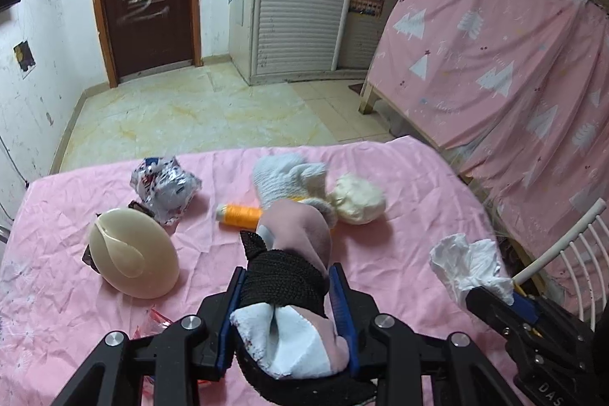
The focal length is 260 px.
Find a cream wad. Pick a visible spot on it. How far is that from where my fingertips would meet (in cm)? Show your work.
Where the fingertips would meet: pixel (286, 277), depth ≈ 13.1 cm
Cream wad: pixel (360, 198), depth ≈ 21.4 cm
Forward = object depth − fingertip depth = 21.4 − 13.1 = 8.3 cm
Right of the fingertips ≈ 6.2 cm
Down from the fingertips ≈ -4.4 cm
Total distance = √(forward² + right² + down²) = √(8.3² + 6.2² + (-4.4)²) = 11.3 cm
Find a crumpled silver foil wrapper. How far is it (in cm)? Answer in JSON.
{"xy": [165, 186], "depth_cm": 21.6}
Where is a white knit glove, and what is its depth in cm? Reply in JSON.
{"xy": [290, 179], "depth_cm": 19.5}
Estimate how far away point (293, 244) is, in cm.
10.8
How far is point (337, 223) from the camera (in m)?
0.239
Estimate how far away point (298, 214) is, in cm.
12.0
